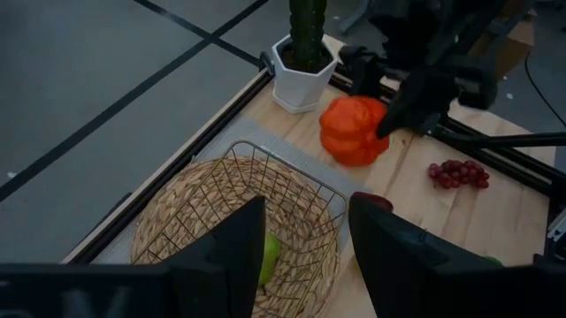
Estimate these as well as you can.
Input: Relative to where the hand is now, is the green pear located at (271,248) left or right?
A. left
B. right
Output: A
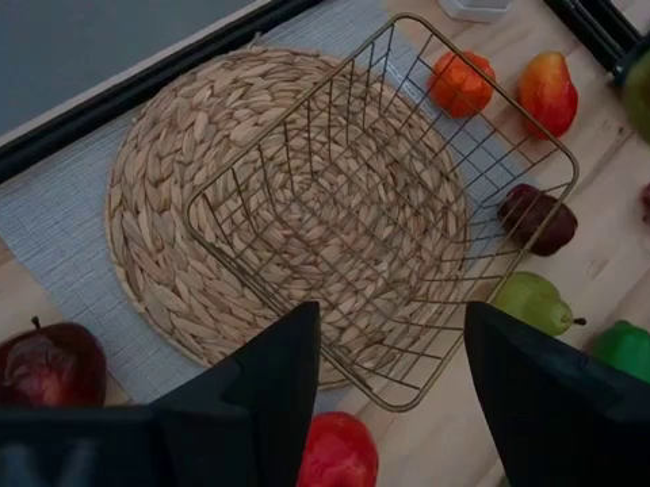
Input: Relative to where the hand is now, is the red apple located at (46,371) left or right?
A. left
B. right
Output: A
